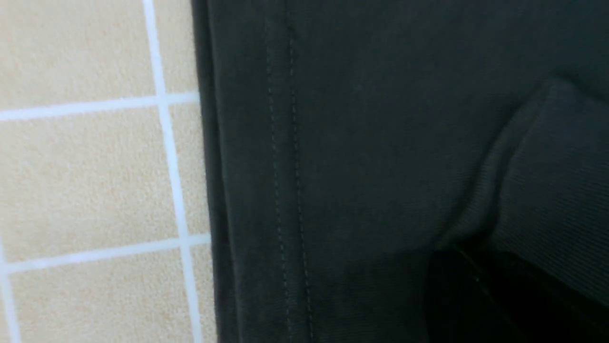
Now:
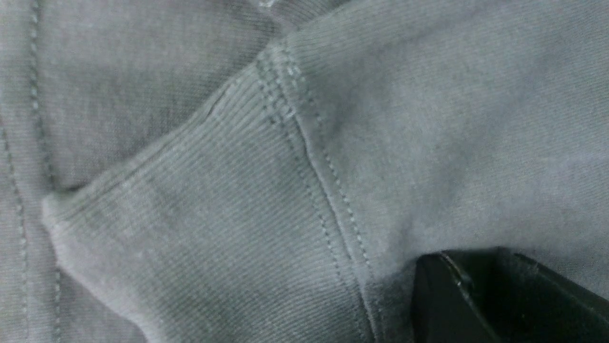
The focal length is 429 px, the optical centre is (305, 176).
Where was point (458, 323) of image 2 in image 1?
on the gripper
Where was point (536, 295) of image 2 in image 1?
on the gripper
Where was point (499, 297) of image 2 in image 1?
on the gripper
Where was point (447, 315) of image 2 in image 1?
on the gripper
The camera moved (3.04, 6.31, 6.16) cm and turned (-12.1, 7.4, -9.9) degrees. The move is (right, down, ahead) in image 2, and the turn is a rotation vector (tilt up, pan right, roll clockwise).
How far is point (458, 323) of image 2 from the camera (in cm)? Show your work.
In image 1: it moves with the camera, so can't triangulate
Depth by eye ≈ 8.5 cm
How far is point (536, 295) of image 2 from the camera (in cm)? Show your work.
In image 1: it moves with the camera, so can't triangulate
Depth by eye ≈ 9.6 cm
